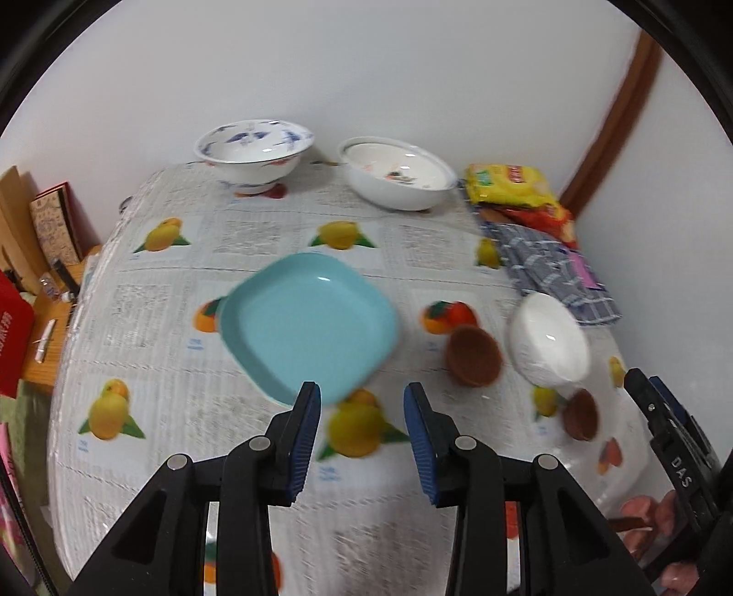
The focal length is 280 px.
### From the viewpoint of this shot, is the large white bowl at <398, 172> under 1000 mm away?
yes

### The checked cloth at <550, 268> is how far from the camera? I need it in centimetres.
roughly 34.2 cm

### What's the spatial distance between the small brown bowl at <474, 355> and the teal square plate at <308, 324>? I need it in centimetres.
roughly 17.5 cm

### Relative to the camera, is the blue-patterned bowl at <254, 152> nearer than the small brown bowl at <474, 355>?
no

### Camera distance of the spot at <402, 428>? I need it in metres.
roughly 0.243 m

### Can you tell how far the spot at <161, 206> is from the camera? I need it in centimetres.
roughly 32.7 cm

